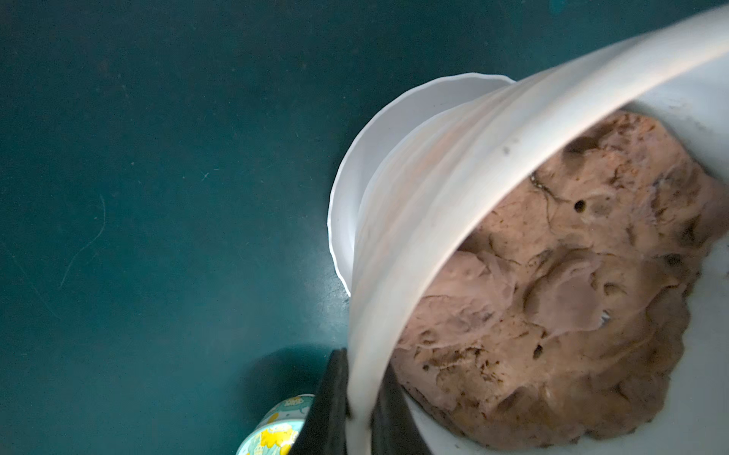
> What distance separates the surface at (152, 334) from the camera? In centimeters, please. Just the number.
26.8
> The surface at (94, 429): less than 57 centimetres from camera?
Yes
> In this picture, how far from the camera is the surface at (373, 356)? In centimeters, please. Just the number.
6.8
> The surface at (406, 69): how much farther than the surface at (355, 377)? In centimeters, please. Just the number.
12.8
> Distance of the surface at (152, 334) relative to the surface at (94, 429)? In centimeters, please. Just the number.
16.9
> The surface at (374, 28) is how far from the camera? In centimeters, please. Just the number.
18.9
